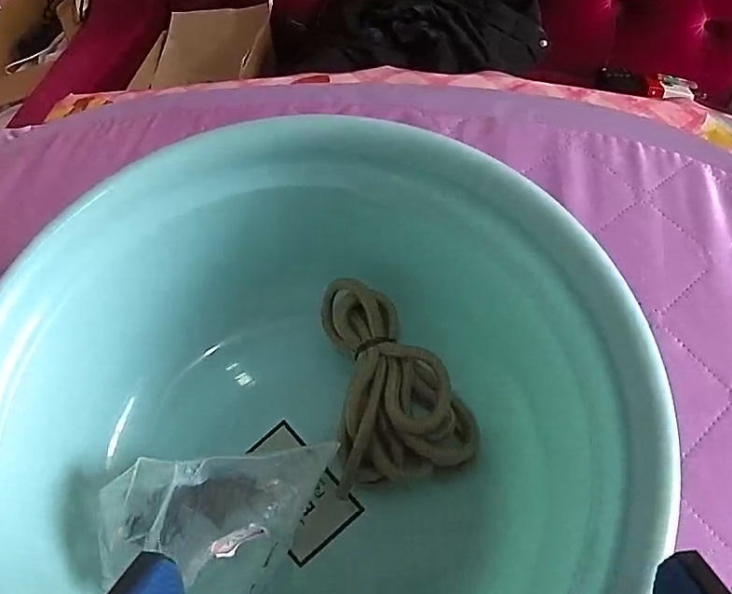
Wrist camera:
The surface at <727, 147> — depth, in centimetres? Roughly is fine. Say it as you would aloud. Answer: Thirty-six centimetres
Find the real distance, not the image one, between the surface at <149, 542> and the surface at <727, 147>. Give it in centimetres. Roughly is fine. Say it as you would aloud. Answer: Forty-four centimetres
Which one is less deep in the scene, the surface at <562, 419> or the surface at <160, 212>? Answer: The surface at <562, 419>
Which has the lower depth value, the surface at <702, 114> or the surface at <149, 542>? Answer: The surface at <149, 542>
